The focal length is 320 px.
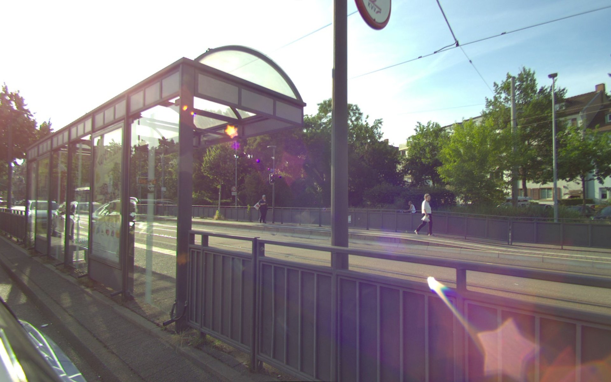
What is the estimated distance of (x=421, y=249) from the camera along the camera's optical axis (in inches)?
407

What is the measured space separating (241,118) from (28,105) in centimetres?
1542

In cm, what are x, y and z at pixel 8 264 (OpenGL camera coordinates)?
(-615, -151, -667)

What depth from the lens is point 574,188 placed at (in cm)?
4008

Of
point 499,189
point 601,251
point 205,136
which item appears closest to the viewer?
point 205,136

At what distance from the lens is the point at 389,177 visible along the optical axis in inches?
1257

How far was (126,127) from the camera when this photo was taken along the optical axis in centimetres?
397

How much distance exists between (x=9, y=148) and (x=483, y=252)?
1675 centimetres

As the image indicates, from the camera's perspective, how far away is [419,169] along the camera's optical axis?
29555 millimetres

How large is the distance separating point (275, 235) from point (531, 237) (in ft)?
32.5

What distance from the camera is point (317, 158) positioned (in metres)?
30.2

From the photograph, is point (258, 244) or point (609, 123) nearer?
point (258, 244)

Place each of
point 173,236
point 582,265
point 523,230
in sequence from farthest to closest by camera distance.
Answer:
point 173,236
point 523,230
point 582,265

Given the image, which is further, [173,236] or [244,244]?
[173,236]

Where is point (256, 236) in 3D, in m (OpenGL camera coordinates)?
(-2.05, -2.09, -14.48)

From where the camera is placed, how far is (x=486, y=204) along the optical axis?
843 inches

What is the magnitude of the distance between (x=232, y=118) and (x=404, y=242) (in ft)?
25.7

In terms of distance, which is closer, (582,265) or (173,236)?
(582,265)

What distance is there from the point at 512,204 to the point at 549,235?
595 inches

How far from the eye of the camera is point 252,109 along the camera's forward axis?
3.69 metres

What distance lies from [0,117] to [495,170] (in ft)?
94.2

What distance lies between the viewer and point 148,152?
11.6 feet

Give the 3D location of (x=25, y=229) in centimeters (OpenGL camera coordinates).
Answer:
(-731, -103, -844)
